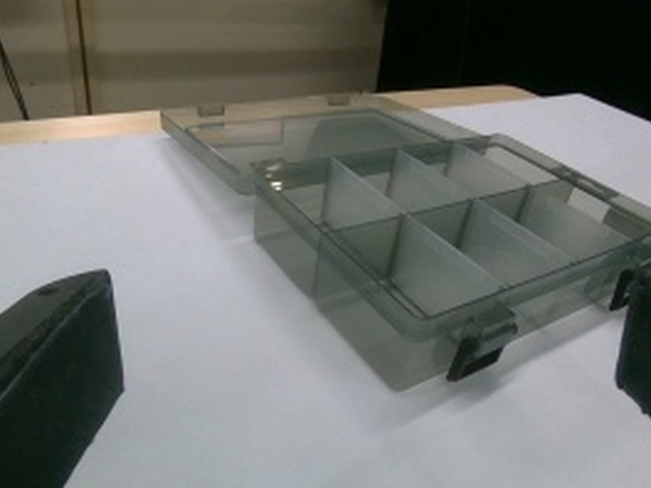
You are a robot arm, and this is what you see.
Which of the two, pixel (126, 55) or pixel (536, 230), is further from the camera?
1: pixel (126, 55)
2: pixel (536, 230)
1
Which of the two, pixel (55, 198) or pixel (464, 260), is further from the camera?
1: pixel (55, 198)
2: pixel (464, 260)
1
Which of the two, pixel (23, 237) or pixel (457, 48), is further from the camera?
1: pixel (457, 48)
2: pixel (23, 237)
1
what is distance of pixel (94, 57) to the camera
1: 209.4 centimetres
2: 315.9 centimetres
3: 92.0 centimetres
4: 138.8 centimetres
4
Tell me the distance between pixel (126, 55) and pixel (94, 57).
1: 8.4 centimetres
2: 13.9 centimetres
1
